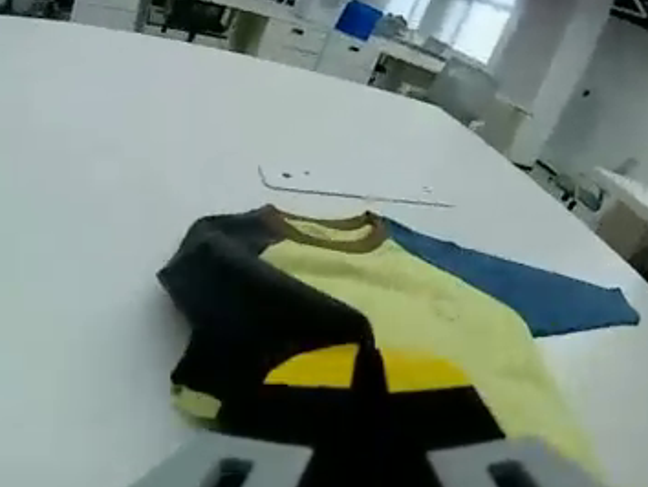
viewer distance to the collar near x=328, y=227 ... 39.3 centimetres
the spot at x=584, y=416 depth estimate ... 28.0 centimetres
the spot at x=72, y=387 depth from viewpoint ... 17.9 centimetres
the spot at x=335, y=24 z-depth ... 237.0 centimetres
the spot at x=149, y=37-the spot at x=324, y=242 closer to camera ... the spot at x=324, y=242
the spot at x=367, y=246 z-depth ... 39.2 centimetres
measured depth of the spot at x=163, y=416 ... 19.3 centimetres
